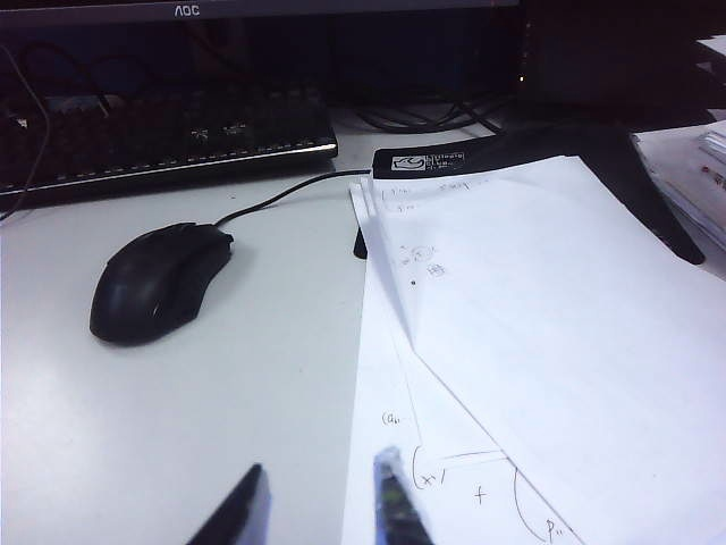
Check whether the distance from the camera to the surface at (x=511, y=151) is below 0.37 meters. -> no
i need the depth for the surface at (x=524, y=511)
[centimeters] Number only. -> 22.2
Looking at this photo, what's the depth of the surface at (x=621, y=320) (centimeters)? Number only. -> 31.5
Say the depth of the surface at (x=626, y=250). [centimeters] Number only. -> 37.6
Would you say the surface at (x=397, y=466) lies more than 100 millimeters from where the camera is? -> yes
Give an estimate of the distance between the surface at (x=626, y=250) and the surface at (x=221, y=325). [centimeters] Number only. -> 28.9
